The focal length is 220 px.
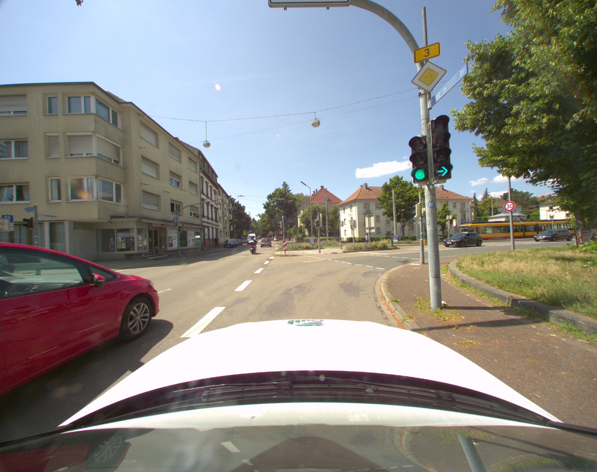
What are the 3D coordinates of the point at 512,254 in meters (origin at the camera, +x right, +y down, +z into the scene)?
(9.51, 0.86, 10.11)

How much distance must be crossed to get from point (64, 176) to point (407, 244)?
106ft

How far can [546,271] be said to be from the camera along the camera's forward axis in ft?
18.4

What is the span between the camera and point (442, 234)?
5232 centimetres

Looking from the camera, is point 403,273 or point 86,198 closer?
point 403,273

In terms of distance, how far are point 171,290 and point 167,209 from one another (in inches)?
755

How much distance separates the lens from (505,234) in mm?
39935

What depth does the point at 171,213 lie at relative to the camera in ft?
77.4

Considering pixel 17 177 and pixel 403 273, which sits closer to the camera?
pixel 403 273

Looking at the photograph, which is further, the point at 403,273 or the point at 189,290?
the point at 403,273

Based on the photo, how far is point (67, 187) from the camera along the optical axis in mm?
15348

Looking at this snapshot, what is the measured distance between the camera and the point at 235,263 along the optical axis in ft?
42.5

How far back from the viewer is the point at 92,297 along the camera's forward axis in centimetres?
271

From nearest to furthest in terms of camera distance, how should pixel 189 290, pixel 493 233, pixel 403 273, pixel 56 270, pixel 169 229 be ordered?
pixel 56 270
pixel 189 290
pixel 403 273
pixel 169 229
pixel 493 233

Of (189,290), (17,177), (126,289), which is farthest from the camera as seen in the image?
(17,177)

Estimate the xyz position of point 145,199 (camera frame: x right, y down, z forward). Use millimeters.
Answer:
(-13766, -3055, 19616)

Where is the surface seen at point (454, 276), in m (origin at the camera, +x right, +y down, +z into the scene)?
(4.29, 1.18, 6.33)

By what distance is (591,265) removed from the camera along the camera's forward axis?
20.2ft

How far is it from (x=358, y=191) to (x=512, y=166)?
4986 cm

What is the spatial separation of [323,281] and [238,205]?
64301mm

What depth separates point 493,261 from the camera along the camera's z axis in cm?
804

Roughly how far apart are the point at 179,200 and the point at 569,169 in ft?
93.8

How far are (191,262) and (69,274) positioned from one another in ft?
44.7
